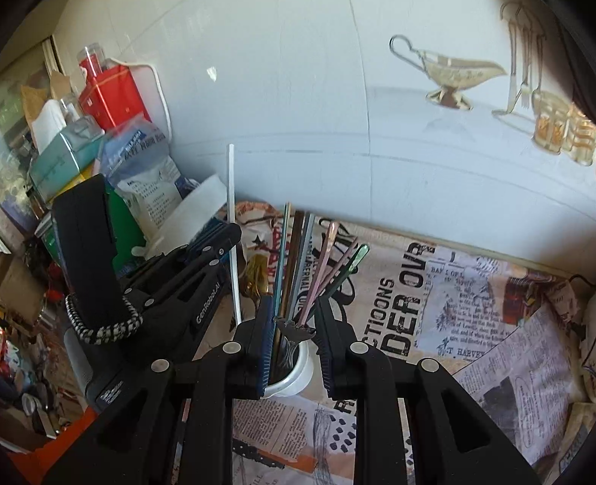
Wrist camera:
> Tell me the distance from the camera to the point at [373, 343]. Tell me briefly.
28.5 cm from the camera.
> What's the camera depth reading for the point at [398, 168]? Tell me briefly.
Somewhere near 27.5 cm.
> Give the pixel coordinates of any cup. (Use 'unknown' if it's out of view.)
[294, 374]
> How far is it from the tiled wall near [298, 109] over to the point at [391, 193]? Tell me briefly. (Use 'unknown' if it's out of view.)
Somewhere around 17.2 cm.
